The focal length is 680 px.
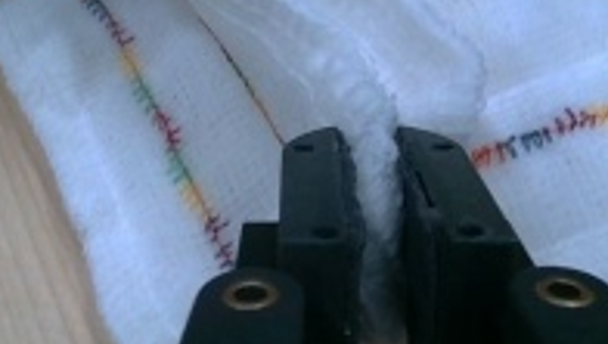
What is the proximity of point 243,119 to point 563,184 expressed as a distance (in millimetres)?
62

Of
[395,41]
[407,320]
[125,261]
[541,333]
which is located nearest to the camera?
[541,333]

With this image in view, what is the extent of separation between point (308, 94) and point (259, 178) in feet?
0.064

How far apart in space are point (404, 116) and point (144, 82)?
0.067 m

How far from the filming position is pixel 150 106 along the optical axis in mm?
147

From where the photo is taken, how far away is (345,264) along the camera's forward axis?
0.240 ft

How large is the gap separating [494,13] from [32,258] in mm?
113

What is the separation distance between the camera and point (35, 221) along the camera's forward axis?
0.509 ft

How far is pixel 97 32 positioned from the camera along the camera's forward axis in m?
0.165

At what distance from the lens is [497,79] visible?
133 millimetres

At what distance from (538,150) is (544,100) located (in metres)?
0.011

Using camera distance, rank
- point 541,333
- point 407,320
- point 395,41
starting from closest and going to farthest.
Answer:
point 541,333
point 407,320
point 395,41

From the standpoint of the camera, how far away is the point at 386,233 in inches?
3.69

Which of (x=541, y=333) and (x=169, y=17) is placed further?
(x=169, y=17)

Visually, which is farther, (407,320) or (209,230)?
(209,230)

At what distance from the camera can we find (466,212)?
0.077 metres

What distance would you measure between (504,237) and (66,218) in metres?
0.112

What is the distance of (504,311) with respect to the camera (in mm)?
69

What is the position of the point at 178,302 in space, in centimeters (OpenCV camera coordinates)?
(-2.3, 2.3, 12.3)

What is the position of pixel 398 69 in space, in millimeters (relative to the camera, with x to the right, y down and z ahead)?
(16, -18, 115)

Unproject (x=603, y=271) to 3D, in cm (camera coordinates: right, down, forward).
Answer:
(5.5, 1.8, 12.4)

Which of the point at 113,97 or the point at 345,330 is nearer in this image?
the point at 345,330

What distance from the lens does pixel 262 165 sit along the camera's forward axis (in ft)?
0.394
